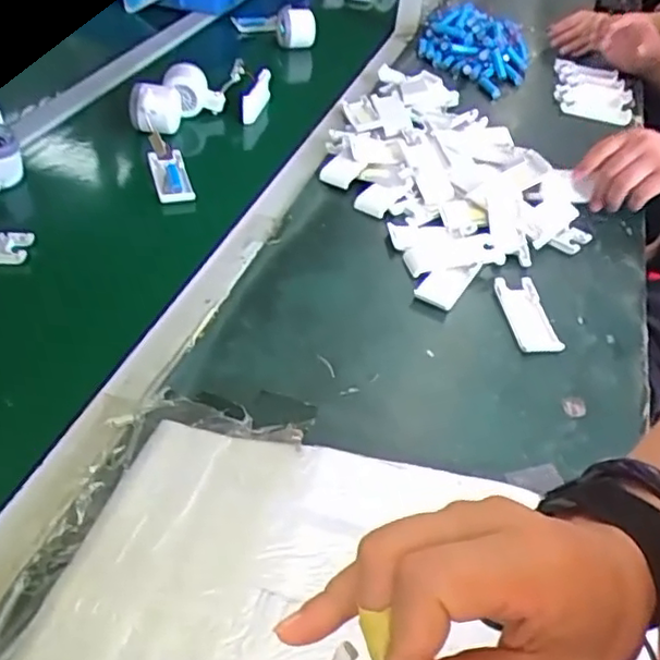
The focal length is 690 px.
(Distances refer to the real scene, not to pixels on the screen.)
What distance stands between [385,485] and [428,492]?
1.30 inches

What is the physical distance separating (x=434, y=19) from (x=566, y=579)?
1184mm

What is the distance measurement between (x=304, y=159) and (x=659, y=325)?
1.842 feet

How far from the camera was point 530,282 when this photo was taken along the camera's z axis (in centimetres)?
72.4

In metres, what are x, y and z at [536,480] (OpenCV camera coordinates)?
(0.165, 0.121, 0.549)

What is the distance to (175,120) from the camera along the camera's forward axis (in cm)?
90.4

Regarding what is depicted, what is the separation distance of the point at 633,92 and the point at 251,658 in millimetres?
1067

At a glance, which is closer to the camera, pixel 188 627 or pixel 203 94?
pixel 188 627

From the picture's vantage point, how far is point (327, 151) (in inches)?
34.27

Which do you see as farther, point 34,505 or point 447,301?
point 447,301

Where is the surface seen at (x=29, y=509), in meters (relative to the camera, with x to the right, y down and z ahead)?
(-0.208, 0.124, 0.475)

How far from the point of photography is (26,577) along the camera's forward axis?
0.440m

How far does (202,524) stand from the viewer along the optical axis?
0.481 meters

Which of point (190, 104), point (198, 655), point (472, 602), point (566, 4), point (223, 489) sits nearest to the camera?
point (472, 602)

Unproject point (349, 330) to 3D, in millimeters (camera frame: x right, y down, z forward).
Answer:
(18, 1, 652)

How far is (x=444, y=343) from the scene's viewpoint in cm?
65.6

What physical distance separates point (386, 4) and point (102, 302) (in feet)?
2.702

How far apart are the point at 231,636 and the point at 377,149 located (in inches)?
24.07

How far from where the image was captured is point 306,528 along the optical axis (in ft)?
1.588

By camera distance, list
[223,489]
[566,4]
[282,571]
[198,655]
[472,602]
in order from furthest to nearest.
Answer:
1. [566,4]
2. [223,489]
3. [282,571]
4. [198,655]
5. [472,602]

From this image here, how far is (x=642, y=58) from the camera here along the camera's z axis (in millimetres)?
1150

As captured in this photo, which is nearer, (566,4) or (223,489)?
(223,489)

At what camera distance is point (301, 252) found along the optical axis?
2.410 ft
